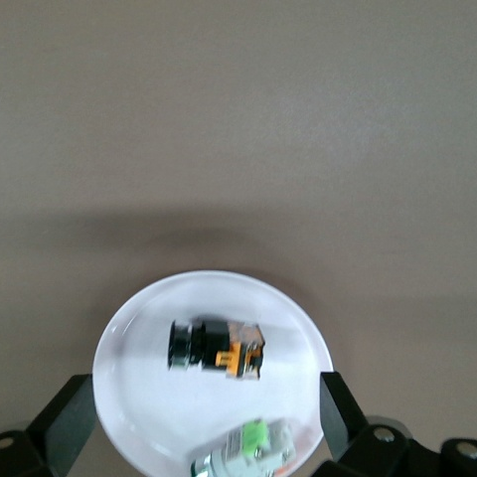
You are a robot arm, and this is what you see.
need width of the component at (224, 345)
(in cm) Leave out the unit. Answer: 3.6
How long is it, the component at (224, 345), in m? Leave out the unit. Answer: 0.065
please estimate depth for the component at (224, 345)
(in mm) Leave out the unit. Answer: 265
